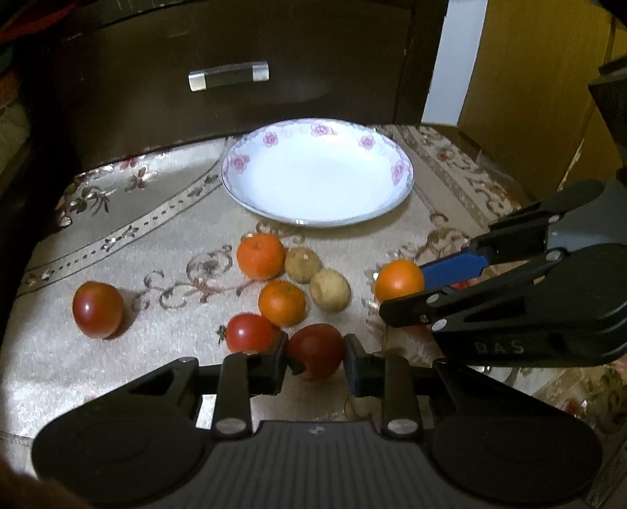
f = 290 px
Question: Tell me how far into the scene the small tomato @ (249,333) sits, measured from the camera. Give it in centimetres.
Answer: Looks like 16.2 centimetres.

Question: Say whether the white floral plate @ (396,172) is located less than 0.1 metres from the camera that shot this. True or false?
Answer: false

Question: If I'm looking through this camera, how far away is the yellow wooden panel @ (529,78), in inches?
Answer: The camera is 18.9 inches from the yellow wooden panel @ (529,78).

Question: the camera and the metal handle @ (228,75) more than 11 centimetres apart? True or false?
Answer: true

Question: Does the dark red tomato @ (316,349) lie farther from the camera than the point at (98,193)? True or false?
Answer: false

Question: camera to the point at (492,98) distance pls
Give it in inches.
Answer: Close to 24.9 inches.

